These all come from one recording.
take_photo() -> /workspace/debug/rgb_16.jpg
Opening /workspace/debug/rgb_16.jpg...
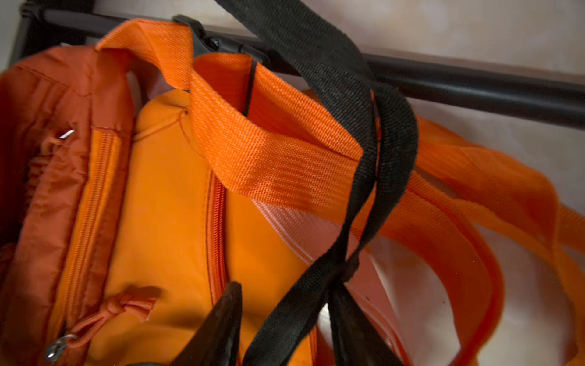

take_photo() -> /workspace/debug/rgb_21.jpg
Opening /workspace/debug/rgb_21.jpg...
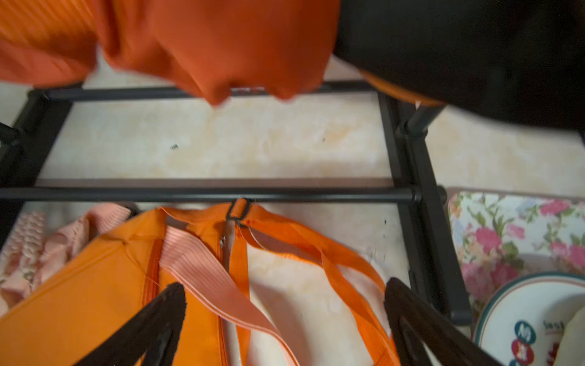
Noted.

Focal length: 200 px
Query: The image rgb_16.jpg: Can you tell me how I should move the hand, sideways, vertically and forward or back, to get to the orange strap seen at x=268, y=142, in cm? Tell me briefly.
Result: 1.3cm left, 5.7cm up and 3.3cm forward from the fingertips.
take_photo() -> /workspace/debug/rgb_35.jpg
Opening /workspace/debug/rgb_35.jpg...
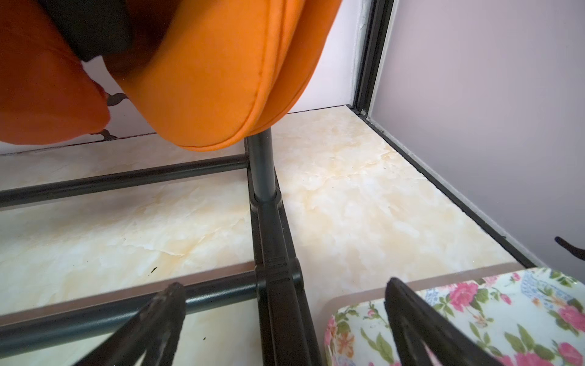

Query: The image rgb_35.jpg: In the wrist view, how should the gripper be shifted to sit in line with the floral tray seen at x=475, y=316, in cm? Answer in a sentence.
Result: Shift it 14.8cm right and 8.0cm down.
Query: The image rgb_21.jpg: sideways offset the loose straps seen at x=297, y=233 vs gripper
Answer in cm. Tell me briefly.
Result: Roughly 0.8cm right for the loose straps seen at x=297, y=233.
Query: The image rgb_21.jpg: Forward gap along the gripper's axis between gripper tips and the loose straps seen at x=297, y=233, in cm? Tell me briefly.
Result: 12.0cm forward.
